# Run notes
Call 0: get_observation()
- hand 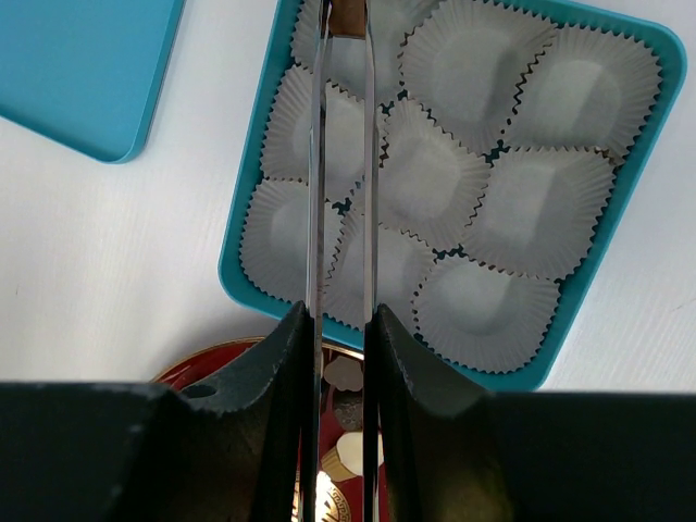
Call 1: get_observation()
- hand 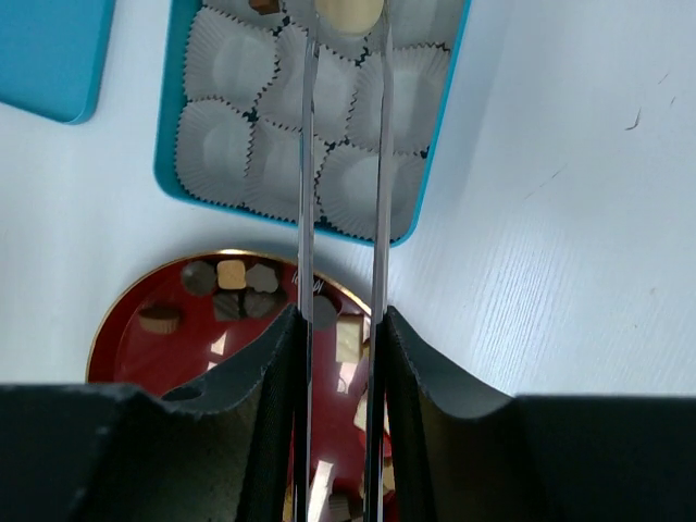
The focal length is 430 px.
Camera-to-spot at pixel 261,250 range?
34.6 centimeters
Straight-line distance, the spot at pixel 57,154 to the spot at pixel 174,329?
18.0 centimeters
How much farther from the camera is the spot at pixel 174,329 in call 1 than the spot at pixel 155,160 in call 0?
6.8 centimeters
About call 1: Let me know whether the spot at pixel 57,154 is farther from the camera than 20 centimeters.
Yes
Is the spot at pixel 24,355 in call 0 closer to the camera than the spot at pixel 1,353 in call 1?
Yes
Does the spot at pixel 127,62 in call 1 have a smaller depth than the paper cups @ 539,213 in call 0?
No
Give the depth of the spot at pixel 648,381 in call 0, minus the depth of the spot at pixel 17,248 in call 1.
-12.9 centimeters
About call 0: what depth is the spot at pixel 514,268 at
22.8 centimeters
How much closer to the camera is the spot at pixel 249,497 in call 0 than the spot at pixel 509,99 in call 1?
22.9 centimeters
